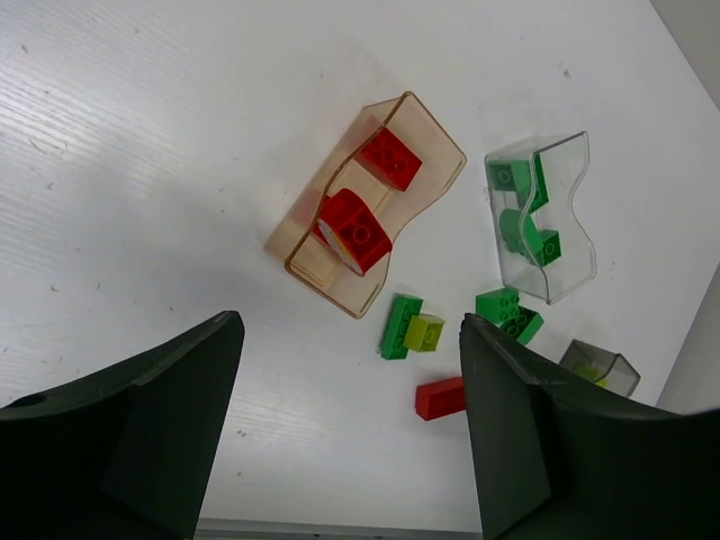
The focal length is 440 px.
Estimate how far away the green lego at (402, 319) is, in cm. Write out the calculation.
Real span: about 6.5 cm
Endpoints: (390, 359), (410, 296)
Span in pixels = sqrt((410 - 390)^2 + (359 - 296)^2) = 66 px
Distance from the camera = focal length * real span / span in pixels = 440 * 6.5 / 66 = 43.3 cm
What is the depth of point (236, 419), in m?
0.383
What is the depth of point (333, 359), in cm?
41.8
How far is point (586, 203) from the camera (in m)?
0.548
